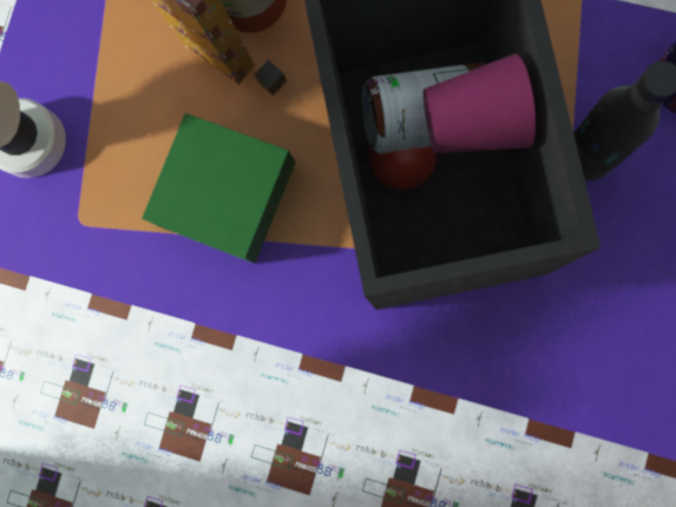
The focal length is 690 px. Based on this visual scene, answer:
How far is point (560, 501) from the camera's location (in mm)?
1341

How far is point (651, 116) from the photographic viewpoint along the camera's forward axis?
0.62 meters

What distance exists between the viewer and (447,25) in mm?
768

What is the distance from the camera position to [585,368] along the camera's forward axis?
76.7 centimetres

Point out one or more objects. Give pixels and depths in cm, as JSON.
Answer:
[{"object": "cube", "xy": [270, 77], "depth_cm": 82.3}, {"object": "cup", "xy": [481, 109], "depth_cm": 60.6}, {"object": "box", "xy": [191, 11], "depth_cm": 66.9}]

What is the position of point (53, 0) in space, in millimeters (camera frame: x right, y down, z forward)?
(-359, -319, 892)

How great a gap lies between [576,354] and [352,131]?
0.36m

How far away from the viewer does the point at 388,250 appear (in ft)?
2.64

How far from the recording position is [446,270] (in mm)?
578

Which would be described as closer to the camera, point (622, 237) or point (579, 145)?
point (579, 145)

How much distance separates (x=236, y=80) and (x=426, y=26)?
0.23 metres

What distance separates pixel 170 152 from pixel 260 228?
13.5 cm

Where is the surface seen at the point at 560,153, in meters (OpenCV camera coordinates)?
(0.189, -0.084, 0.586)

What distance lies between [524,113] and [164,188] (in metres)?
0.41

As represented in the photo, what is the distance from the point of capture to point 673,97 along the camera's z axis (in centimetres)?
76.6

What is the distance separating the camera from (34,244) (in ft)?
2.79
